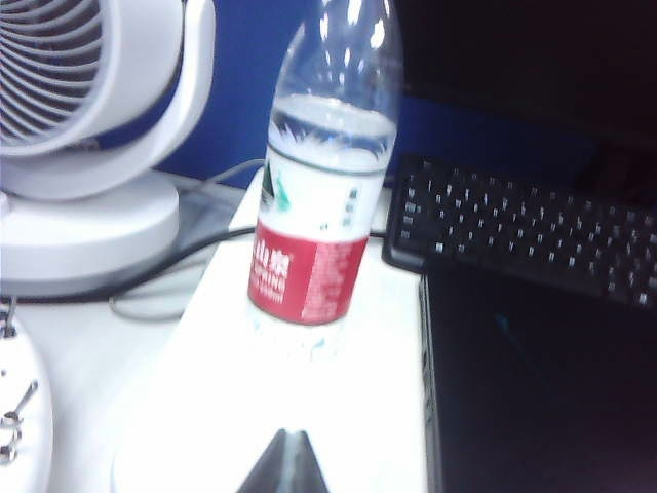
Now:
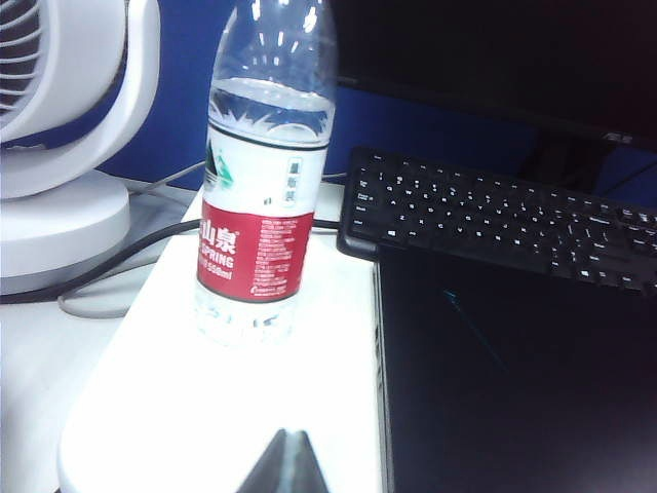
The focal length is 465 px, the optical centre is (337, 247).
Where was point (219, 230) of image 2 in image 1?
[273, 251]
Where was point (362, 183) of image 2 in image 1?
[411, 191]
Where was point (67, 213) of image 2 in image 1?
[119, 215]
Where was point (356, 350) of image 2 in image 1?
[403, 374]
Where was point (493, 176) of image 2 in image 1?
[548, 188]
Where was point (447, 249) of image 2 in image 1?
[497, 265]
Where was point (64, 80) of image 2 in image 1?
[122, 88]
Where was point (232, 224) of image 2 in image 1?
[286, 246]
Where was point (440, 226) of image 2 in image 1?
[491, 241]
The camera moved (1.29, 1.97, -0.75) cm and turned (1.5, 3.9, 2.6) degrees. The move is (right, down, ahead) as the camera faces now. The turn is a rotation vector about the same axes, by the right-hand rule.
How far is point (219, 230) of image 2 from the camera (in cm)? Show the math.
Same point in image 1: (273, 251)
Lens distortion: small
With the camera's turn undone = (273, 251) rotated by (-1.5, -3.9, -2.6) degrees = (241, 267)
Parallax in y = 267 - 230 = 37 px
Pixels from centre = 267 - 247 = 20 px
Depth = (focal length × move down - pixels from centre × move ahead) / parallax = (465 × 1.97 - 20 × (-0.75)) / 37 = (916.05 - (-15)) / 37 = 931.05 / 37 = 25.2 cm
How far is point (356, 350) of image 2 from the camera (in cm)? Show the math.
Same point in image 1: (403, 374)
Lens distortion: small
With the camera's turn undone = (403, 374) rotated by (-1.5, -3.9, -2.6) degrees = (377, 384)
Parallax in y = 384 - 350 = 34 px
Pixels from centre = 384 - 247 = 137 px
Depth = (focal length × move down - pixels from centre × move ahead) / parallax = (465 × 1.97 - 137 × (-0.75)) / 34 = (916.05 - (-102.75)) / 34 = 1018.8 / 34 = 30.0 cm
